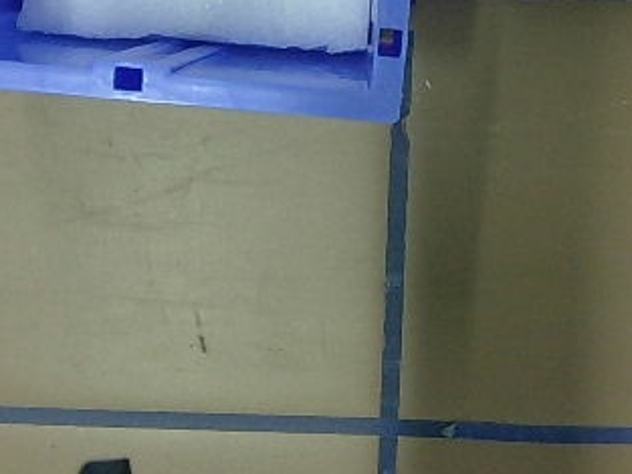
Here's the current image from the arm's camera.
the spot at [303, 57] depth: 43.8 centimeters
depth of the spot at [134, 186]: 49.7 centimeters
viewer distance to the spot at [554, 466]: 53.1 centimeters
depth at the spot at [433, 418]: 52.7 centimeters
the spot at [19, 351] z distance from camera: 52.8 centimeters
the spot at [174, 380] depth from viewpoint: 52.8 centimeters
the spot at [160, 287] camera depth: 51.3 centimeters
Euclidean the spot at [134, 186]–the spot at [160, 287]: 5.7 centimeters
